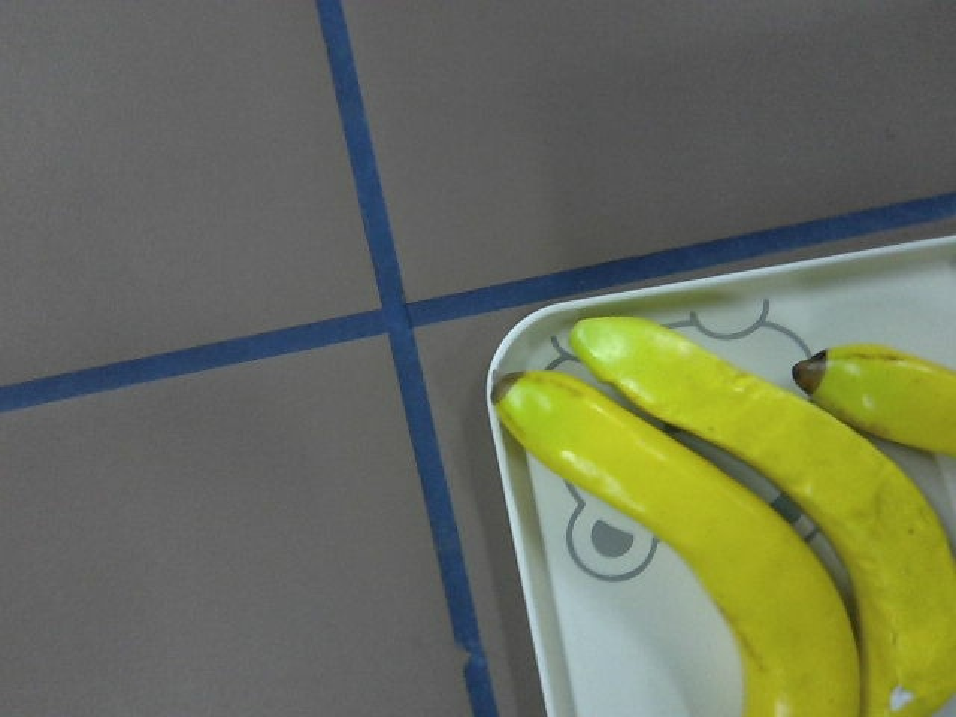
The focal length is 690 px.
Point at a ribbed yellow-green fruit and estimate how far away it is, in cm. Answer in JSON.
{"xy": [891, 395], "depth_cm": 24.1}
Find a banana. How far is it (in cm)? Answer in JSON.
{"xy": [774, 593], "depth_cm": 23.5}
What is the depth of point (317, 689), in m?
0.273
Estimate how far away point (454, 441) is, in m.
0.273
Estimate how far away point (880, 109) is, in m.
0.275
